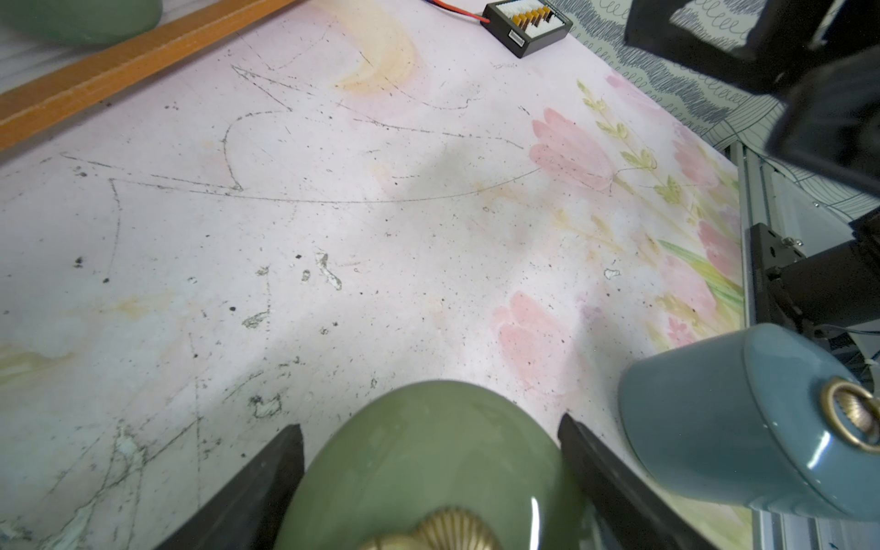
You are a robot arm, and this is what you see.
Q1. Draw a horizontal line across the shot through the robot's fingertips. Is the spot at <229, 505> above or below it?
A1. In the shot, the spot at <229, 505> is below the robot's fingertips.

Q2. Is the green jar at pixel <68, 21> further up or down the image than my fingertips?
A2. In the image, the green jar at pixel <68, 21> appears further up.

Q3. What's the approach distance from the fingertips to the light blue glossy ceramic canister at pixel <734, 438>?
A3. 0.027 metres more.

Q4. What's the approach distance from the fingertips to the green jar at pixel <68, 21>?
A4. 0.125 metres more.

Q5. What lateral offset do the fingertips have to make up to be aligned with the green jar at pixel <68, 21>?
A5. 0.181 metres to the left.

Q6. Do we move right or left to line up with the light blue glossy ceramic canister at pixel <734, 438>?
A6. Right, that's it.

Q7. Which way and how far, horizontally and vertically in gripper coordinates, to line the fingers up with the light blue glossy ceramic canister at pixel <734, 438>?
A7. Shift 0.133 metres to the right and 0.037 metres down.

